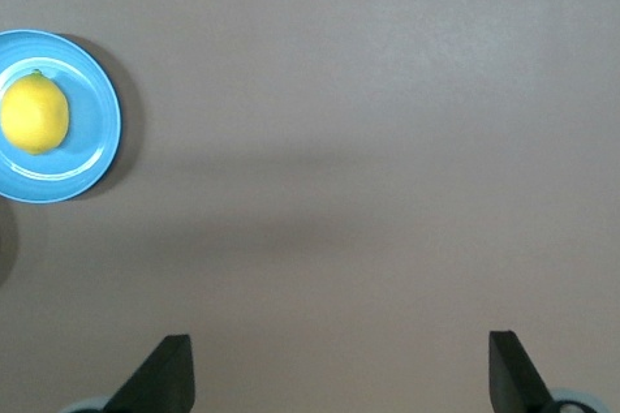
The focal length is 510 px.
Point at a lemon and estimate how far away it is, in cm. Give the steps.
Location: (34, 113)
Edges: (9, 141), (61, 89)
Span in the image = sqrt((61 - 9)**2 + (141 - 89)**2) = 74 px
True span ~ 7.5 cm
Distance = focal length * true span / span in the image = 510 * 7.5 / 74 = 51.7 cm
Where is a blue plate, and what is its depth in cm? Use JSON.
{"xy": [91, 121], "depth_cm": 58.4}
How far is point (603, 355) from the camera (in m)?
0.642
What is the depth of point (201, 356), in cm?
63.4
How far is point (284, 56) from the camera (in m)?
0.587
